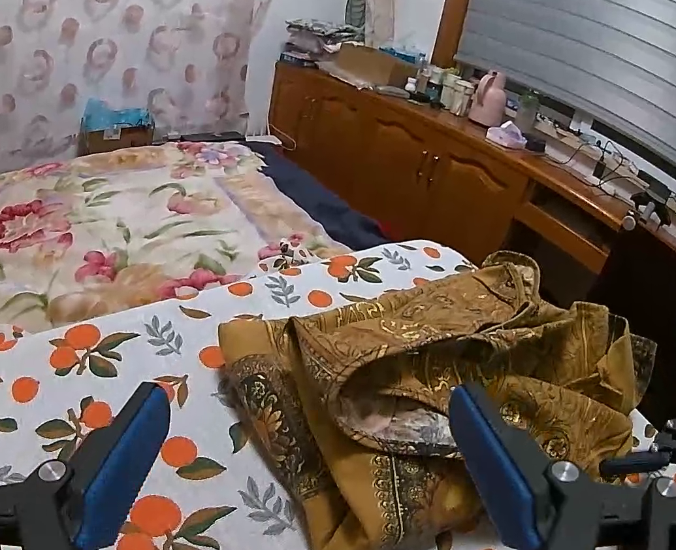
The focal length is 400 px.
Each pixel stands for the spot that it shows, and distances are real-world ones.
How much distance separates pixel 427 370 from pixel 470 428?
100 mm

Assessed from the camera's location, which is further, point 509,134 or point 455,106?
point 455,106

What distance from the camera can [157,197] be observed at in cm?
94.9

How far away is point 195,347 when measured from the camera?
0.26m

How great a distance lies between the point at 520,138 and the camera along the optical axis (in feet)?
4.29

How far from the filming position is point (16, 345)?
211 millimetres

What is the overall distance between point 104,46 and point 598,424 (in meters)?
2.00

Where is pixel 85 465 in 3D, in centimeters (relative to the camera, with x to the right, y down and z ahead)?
(-5.3, 4.0, 6.6)

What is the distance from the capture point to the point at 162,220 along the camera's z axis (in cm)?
85.5

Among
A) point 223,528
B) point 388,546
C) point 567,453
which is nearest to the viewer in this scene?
point 388,546

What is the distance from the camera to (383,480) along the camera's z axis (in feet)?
0.53

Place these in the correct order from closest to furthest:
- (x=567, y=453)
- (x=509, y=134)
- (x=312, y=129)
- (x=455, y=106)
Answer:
(x=567, y=453), (x=509, y=134), (x=455, y=106), (x=312, y=129)

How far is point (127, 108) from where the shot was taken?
159.4cm

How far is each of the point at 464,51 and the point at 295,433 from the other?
1989 millimetres

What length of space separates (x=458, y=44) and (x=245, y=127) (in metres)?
1.20

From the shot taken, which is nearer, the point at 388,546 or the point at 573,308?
the point at 388,546

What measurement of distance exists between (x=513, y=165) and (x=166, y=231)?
1.07 m

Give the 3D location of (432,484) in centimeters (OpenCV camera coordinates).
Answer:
(4.5, 9.7, 16.7)

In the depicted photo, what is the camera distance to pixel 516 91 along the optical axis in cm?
154.6

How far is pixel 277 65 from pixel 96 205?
1.52 m

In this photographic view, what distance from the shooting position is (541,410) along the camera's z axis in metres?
0.21

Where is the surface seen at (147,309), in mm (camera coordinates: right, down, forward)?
(-140, 25, 273)

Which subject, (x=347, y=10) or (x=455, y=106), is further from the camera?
(x=347, y=10)
